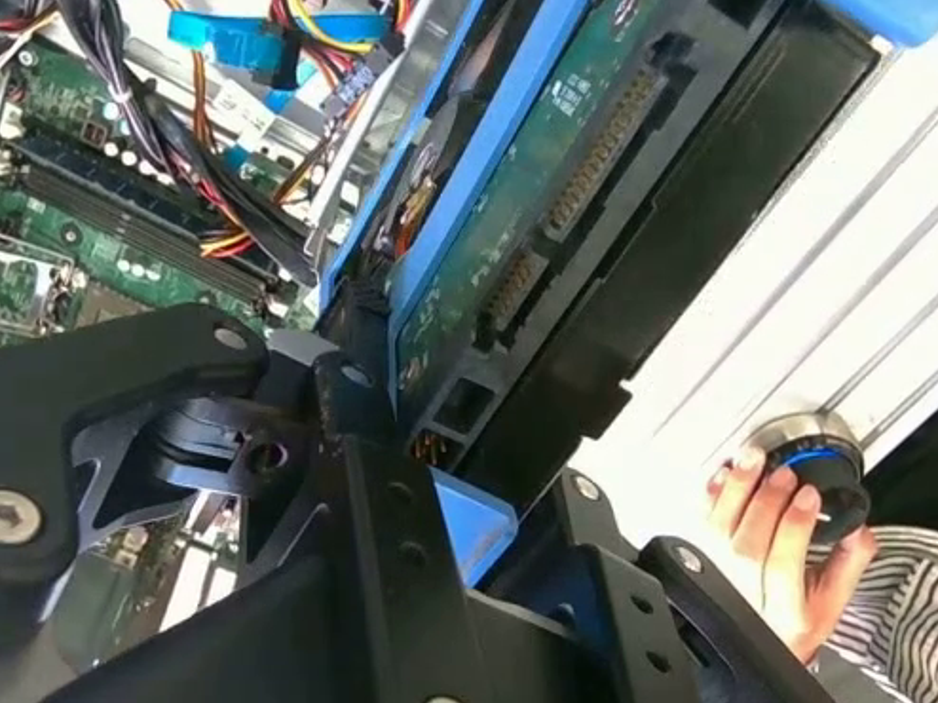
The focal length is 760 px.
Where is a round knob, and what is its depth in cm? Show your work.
Location: (817, 445)
Endpoints: (786, 417), (856, 528)
Size in pixels = √((856 − 786)² + (528 − 417)²) = 131 px
Physical size ≈ 7.3 cm
Depth = focal length × physical size ÷ size in pixels = 760 × 7.3 ÷ 131 = 42.4 cm
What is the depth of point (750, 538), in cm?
43.3
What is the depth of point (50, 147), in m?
0.349
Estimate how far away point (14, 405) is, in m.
0.078
